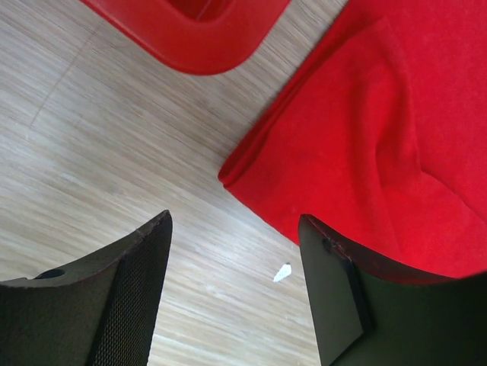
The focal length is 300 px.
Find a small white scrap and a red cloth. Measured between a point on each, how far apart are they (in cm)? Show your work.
Small white scrap: at (284, 271), depth ≈ 21.2 cm
Red cloth: at (369, 145), depth ≈ 19.2 cm
Offset in the image plane ≈ 10.1 cm
Depth offset = 21.2 − 19.2 = 2.0 cm
Straight-line distance = √(offset in the image plane² + depth offset²) = √(10.1² + 2.0²) = 10.3 cm
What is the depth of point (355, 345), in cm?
8.1
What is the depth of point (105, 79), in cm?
15.0
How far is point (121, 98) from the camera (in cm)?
15.4
